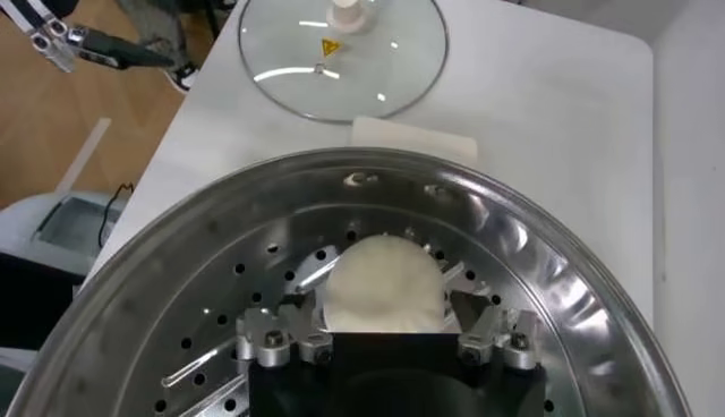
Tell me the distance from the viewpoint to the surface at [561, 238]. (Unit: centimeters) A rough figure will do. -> 19 cm
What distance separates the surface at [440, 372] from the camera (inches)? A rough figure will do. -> 6 in
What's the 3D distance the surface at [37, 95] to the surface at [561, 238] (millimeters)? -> 1751 mm
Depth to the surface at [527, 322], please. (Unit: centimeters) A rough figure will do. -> 17 cm
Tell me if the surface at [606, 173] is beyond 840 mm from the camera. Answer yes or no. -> no
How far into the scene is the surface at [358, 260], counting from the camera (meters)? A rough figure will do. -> 0.21 m
